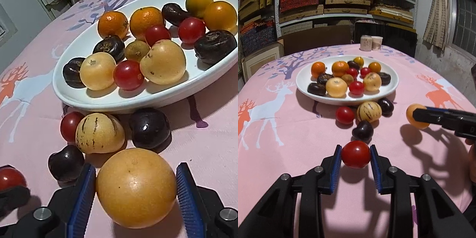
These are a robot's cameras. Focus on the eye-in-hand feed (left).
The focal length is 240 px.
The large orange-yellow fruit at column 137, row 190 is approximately 4.1 cm in width.
